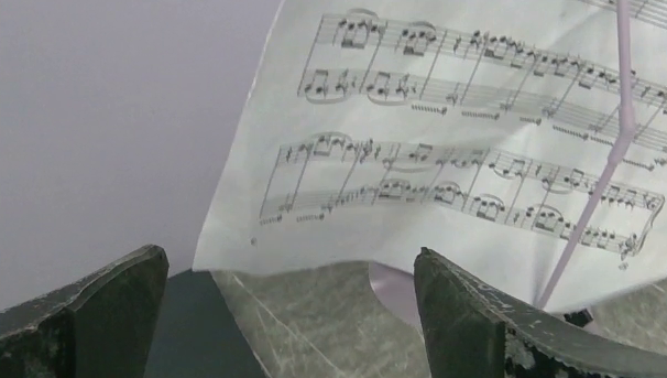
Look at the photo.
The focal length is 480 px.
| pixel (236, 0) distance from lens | 53 cm. |
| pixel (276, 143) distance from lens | 15 cm. |
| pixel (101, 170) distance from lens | 54 cm. |
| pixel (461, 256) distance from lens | 20 cm. |
